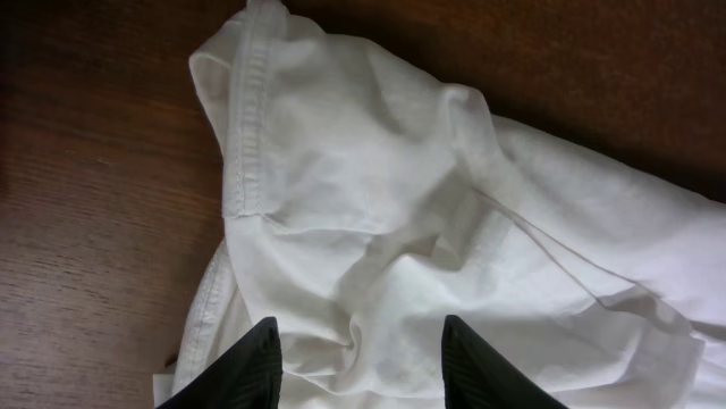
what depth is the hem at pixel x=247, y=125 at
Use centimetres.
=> 13.0cm or so.
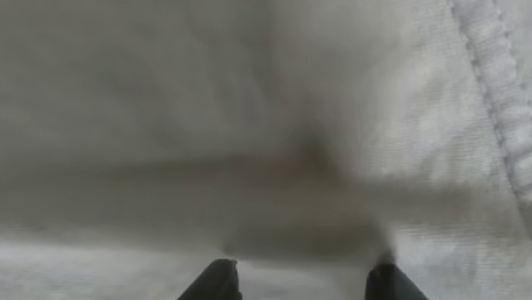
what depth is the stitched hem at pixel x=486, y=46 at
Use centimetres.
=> 8.7cm or so.
